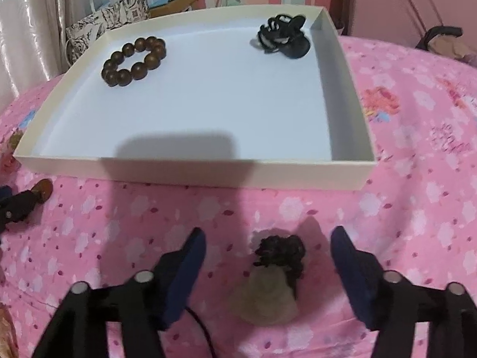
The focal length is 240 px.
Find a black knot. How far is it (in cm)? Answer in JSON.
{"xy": [282, 252], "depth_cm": 12.1}
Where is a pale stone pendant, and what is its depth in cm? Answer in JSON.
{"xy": [266, 300], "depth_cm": 11.0}
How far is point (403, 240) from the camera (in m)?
0.13
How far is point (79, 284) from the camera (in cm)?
5.9
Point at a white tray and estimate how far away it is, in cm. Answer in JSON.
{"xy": [197, 170], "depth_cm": 13.9}
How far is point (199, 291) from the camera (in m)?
0.12
